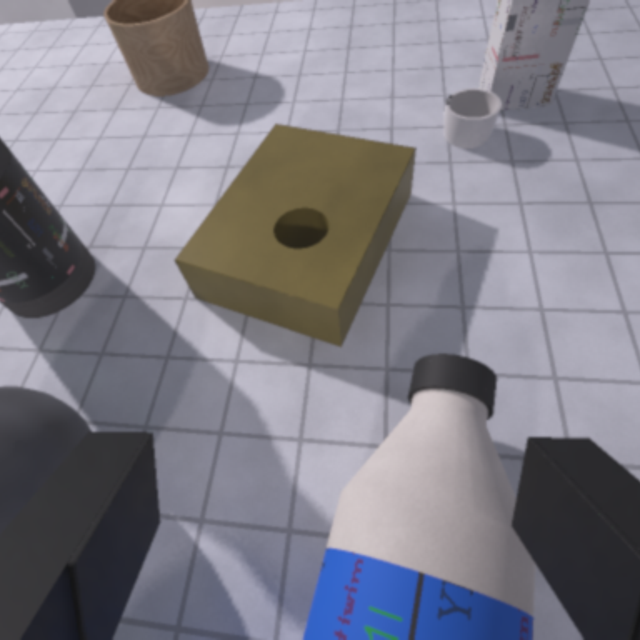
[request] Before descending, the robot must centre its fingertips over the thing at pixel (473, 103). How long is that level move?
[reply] 249 mm
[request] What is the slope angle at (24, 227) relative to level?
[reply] 90°
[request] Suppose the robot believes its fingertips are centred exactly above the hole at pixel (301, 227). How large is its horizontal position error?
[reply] 132 mm
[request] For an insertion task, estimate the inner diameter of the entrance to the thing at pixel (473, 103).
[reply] 29 mm
